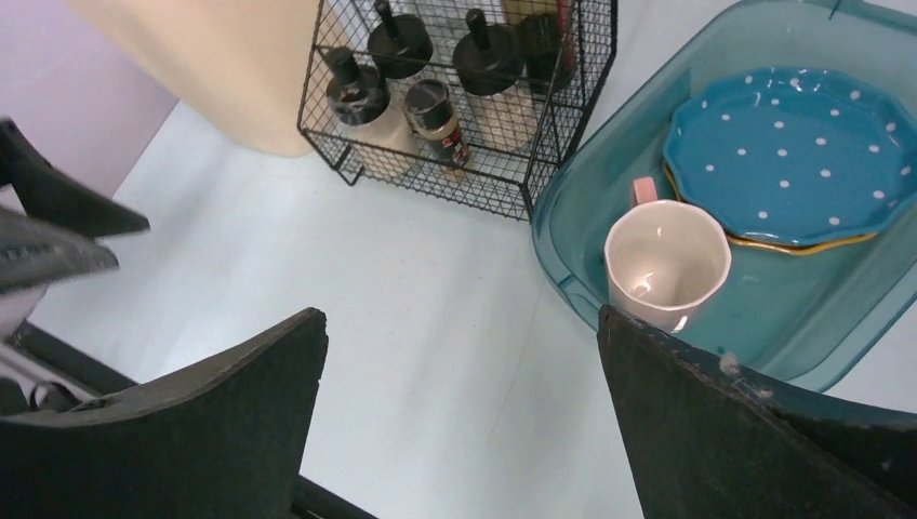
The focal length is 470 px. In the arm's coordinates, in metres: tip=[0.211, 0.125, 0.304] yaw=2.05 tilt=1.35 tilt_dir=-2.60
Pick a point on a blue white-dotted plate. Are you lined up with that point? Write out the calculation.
Blue white-dotted plate: at (791, 148)
Spot straight below the gripper: (556, 425)
Offset right in the image ≈ 0.233 m
Offset up in the image ≈ 0.227 m
Image right, in the arm's axes = (cos(yaw), sin(yaw)) = (cos(2.05), sin(2.05)) = (-0.461, 0.887)
Image up, in the arm's axes = (-sin(yaw), cos(yaw)) = (-0.887, -0.461)
Move = offset right × image right + offset up × image up = 0.233 × (-0.461, 0.887) + 0.227 × (-0.887, -0.461) = (-0.309, 0.102) m
Target = tip + move = (0.211, 0.125) + (-0.309, 0.102) = (-0.098, 0.227) m
Distance to move = √((-0.309)² + 0.102²) = 0.325 m
Lined up (within 0.02 m)? 0.325 ≥ 0.02, so no
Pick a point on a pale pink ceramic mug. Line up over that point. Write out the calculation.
Pale pink ceramic mug: at (666, 245)
Spot straight below the gripper: (556, 425)
Offset right in the image ≈ 0.101 m
Offset up in the image ≈ 0.117 m
Image right, in the arm's axes = (cos(yaw), sin(yaw)) = (cos(2.05), sin(2.05)) = (-0.461, 0.887)
Image up, in the arm's axes = (-sin(yaw), cos(yaw)) = (-0.887, -0.461)
Move = offset right × image right + offset up × image up = 0.101 × (-0.461, 0.887) + 0.117 × (-0.887, -0.461) = (-0.150, 0.036) m
Target = tip + move = (0.211, 0.125) + (-0.150, 0.036) = (0.061, 0.161) m
Distance to move = √((-0.150)² + 0.036²) = 0.154 m
Already lined up (within 0.02 m)? 0.154 ≥ 0.02, so no
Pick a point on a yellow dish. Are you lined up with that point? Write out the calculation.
Yellow dish: at (800, 251)
Spot straight below the gripper: (556, 425)
Offset right in the image ≈ 0.217 m
Offset up in the image ≈ 0.129 m
Image right, in the arm's axes = (cos(yaw), sin(yaw)) = (cos(2.05), sin(2.05)) = (-0.461, 0.887)
Image up, in the arm's axes = (-sin(yaw), cos(yaw)) = (-0.887, -0.461)
Move = offset right × image right + offset up × image up = 0.217 × (-0.461, 0.887) + 0.129 × (-0.887, -0.461) = (-0.214, 0.133) m
Target = tip + move = (0.211, 0.125) + (-0.214, 0.133) = (-0.003, 0.258) m
Distance to move = √((-0.214)² + 0.133²) = 0.252 m
Lined up (within 0.02 m)? 0.252 ≥ 0.02, so no
